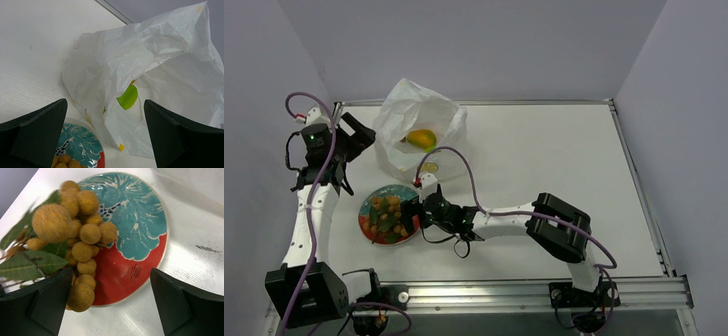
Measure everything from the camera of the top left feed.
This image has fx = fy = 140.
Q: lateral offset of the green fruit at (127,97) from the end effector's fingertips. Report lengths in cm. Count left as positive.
-5.6
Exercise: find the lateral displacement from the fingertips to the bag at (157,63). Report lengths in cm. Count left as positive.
-10.3
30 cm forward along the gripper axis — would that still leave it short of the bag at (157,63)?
no
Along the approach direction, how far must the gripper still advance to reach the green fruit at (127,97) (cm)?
15.0
